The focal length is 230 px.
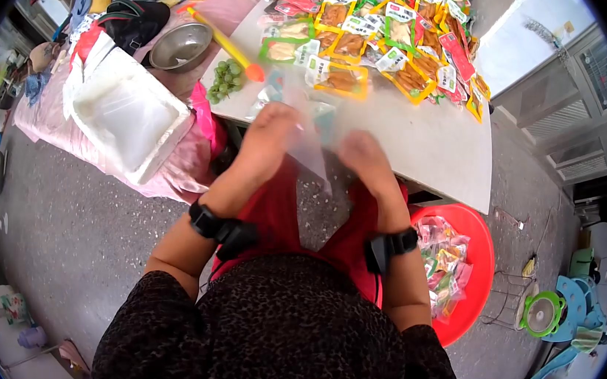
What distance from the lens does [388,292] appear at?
1.066 feet

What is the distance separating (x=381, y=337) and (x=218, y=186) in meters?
0.270

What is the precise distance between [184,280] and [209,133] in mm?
322

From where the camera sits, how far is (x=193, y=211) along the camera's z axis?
0.269 m

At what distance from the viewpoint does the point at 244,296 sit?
0.717ft

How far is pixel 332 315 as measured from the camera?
0.229 meters

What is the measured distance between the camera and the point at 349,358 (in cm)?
17.8

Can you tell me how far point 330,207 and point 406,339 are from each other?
692 millimetres

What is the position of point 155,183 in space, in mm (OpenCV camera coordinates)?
(-356, -19, 461)

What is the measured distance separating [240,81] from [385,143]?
0.339 metres

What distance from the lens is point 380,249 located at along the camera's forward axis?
311mm

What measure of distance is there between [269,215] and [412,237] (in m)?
0.271

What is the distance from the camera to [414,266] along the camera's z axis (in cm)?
31.7

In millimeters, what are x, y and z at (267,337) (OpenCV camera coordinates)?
(-34, 142, 181)

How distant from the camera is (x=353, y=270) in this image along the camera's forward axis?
44.2 cm

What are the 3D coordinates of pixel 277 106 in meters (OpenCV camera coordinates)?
(-0.032, -0.103, 0.266)

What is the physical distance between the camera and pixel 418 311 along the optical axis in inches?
11.67

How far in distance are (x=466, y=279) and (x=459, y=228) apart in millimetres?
263
